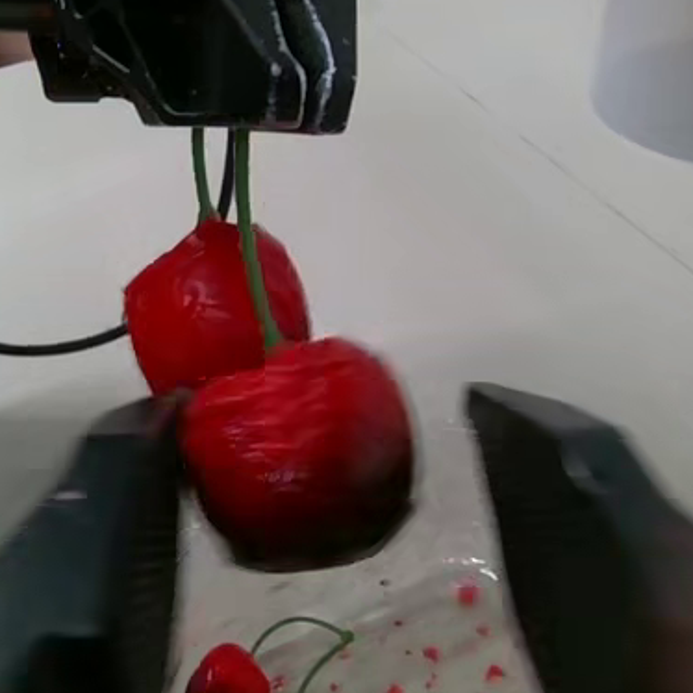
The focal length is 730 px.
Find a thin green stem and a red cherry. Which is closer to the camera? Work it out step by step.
Thin green stem: pixel (345, 636), depth ≈ 25.9 cm
Red cherry: pixel (299, 441), depth ≈ 7.9 cm
Compare the depths: 7.9 < 25.9
Answer: red cherry
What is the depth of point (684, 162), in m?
0.43
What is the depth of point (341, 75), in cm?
6.3
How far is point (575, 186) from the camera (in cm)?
42.5
